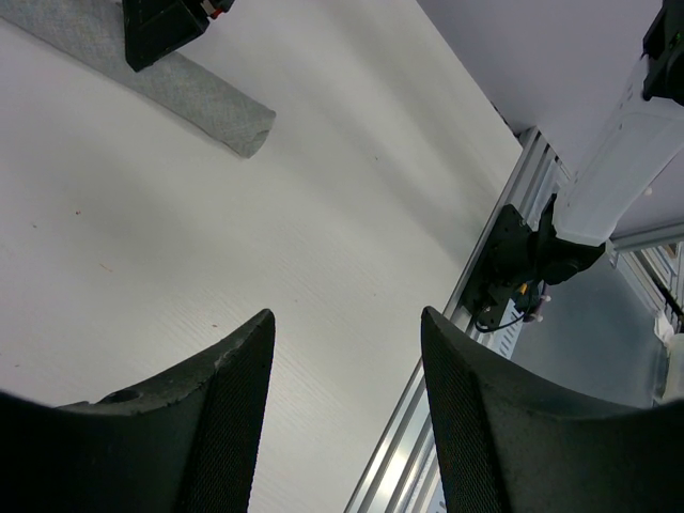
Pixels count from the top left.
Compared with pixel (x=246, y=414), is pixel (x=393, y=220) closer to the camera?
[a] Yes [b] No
b

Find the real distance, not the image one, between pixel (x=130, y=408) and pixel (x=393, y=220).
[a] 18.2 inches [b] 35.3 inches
a

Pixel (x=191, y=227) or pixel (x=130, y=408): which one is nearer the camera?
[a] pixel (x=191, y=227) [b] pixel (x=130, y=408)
b

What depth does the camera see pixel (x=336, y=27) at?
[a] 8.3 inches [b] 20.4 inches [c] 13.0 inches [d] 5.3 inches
b

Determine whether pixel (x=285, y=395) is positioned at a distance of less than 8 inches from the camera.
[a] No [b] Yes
a

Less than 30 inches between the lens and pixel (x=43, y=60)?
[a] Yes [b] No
a

